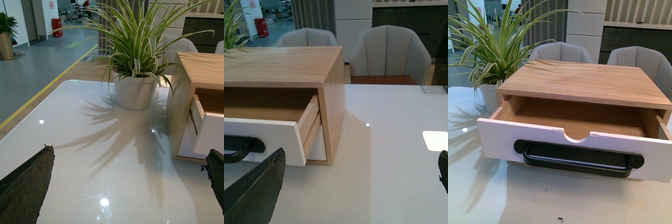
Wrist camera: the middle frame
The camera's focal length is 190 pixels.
Is the small card at column 440, row 89 or the surface at column 414, row 173 the nearer one?
[A] the surface at column 414, row 173 [B] the small card at column 440, row 89
=> A
Is the surface at column 344, row 167 or the surface at column 417, row 83 the nearer one?
[A] the surface at column 344, row 167 [B] the surface at column 417, row 83
=> A
Is the surface at column 237, row 155 or the surface at column 374, row 66 the nearer one?
[A] the surface at column 374, row 66 [B] the surface at column 237, row 155
=> B
What depth does the camera see the surface at column 359, row 65 at?
[A] 1184 millimeters [B] 600 millimeters
=> A
Measure the straight-line distance from the surface at column 237, row 155 to the small card at column 440, row 89.
[A] 1760 millimeters [B] 8513 millimeters [C] 3871 millimeters [D] 800 millimeters
=> D
Camera distance of the surface at column 361, row 42?
[A] 1162 millimeters [B] 270 millimeters [C] 714 millimeters [D] 439 millimeters
=> A
